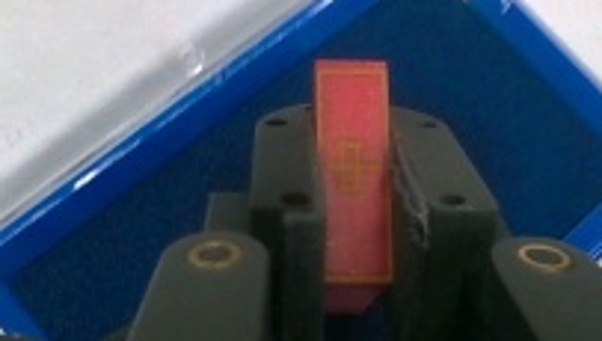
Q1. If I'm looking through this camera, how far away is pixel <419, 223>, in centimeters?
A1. 8.8 cm

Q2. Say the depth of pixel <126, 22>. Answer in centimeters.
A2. 15.7 cm

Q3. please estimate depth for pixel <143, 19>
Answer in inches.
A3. 6.2 in

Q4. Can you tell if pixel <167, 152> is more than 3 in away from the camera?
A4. yep

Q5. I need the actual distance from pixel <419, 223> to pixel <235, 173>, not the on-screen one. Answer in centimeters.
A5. 5.5 cm

